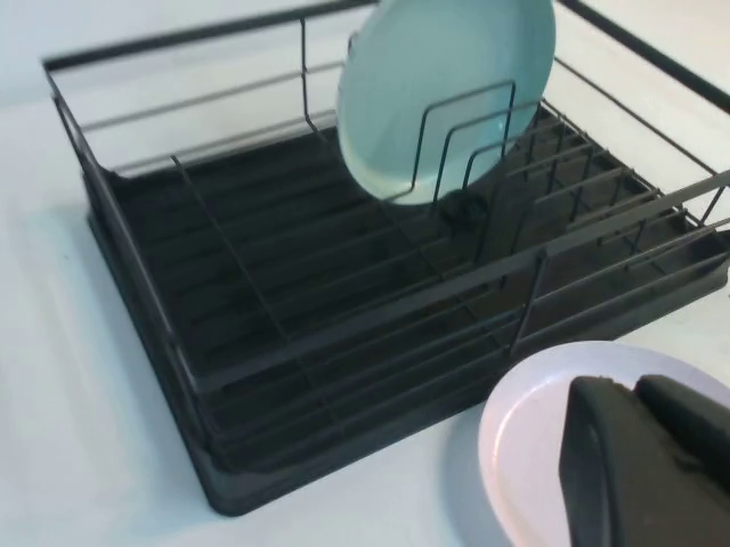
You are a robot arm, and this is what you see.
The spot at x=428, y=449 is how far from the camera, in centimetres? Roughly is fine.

Around 42 centimetres.

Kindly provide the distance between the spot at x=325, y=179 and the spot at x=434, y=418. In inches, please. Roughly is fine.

Around 9 inches.

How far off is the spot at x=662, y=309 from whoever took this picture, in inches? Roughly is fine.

Around 19 inches.

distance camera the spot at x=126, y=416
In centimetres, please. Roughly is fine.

Around 45 centimetres.

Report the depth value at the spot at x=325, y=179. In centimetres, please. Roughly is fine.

Around 58 centimetres.

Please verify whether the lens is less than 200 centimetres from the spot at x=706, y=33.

Yes.

